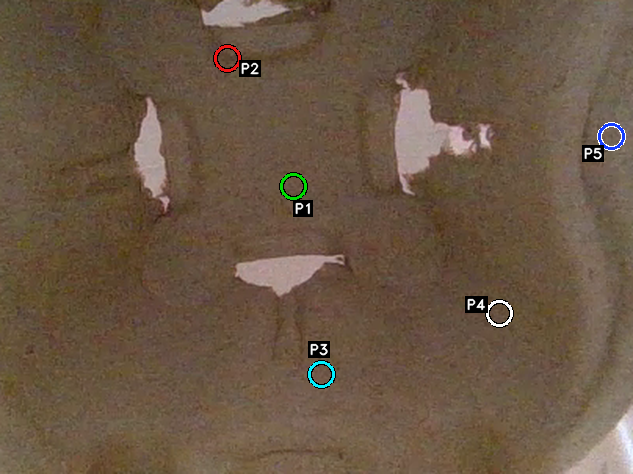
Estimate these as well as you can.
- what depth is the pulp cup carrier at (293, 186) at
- 11.4cm
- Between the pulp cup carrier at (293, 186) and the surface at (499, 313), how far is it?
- 4.3cm
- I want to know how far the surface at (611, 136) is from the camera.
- 7.2cm
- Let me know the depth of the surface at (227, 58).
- 10.8cm
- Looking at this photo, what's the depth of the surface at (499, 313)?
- 9.2cm
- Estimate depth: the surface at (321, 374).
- 9.5cm
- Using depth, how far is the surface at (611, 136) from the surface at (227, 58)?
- 6.4cm
